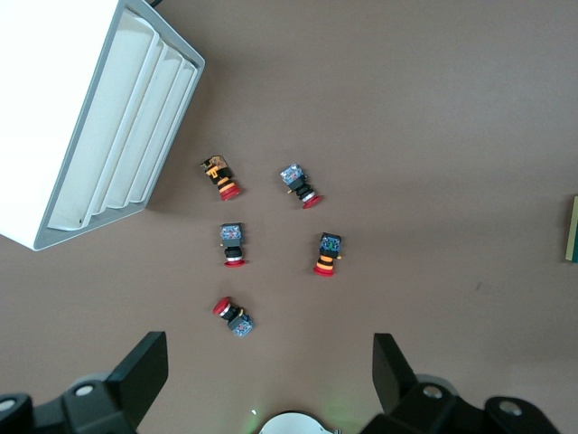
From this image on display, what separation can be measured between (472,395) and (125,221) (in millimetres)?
776

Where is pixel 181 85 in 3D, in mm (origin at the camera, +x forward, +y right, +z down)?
(558, -176, -217)

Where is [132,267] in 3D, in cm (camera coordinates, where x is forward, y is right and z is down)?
(66.8, -30.6, 8.9)

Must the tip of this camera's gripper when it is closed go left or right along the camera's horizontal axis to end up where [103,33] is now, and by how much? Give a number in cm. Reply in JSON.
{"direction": "left", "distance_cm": 16.4}

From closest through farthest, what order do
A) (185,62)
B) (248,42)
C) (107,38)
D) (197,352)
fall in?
(107,38)
(185,62)
(248,42)
(197,352)

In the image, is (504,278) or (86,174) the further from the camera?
(504,278)

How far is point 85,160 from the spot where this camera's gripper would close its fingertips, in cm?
33.1

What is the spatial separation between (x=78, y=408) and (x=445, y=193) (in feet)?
2.108

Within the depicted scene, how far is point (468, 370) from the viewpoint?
706 mm

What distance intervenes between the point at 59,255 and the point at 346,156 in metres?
0.572

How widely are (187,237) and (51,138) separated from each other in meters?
0.335

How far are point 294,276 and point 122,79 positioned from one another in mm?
434

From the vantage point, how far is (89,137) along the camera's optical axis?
36.9 cm

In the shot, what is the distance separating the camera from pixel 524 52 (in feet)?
1.917

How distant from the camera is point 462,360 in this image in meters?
0.701

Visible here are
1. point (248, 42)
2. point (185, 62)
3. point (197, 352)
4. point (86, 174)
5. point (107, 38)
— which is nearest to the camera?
point (107, 38)

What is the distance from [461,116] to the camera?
0.606 meters

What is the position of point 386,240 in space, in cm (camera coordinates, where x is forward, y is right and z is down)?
(65.2, 17.7, 3.7)

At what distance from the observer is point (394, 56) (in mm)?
587

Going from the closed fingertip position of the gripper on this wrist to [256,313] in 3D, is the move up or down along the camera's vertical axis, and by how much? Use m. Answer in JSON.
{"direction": "down", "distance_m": 0.118}

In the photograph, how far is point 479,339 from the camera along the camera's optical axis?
0.692m

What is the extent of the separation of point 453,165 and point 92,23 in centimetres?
56.8

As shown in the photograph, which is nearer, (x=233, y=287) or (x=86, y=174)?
(x=86, y=174)

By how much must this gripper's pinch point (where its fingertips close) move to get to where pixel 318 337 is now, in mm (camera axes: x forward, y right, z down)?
(529, 63, 169)

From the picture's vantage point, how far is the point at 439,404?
9.9cm

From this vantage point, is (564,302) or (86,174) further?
(564,302)

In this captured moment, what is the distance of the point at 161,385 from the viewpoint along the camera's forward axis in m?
0.143
